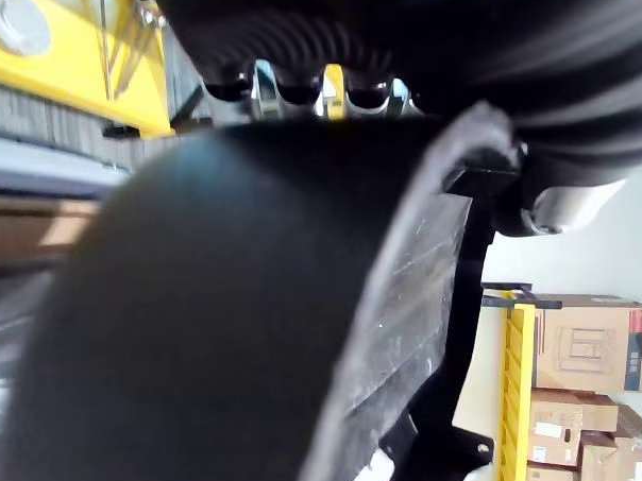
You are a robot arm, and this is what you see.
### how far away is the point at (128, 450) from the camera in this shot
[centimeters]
6.3 cm

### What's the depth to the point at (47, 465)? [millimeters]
67 mm

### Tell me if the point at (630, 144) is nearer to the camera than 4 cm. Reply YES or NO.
NO

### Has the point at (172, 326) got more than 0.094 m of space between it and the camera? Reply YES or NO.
NO

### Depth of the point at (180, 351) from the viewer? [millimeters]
66 mm

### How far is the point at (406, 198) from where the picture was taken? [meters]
0.063 m

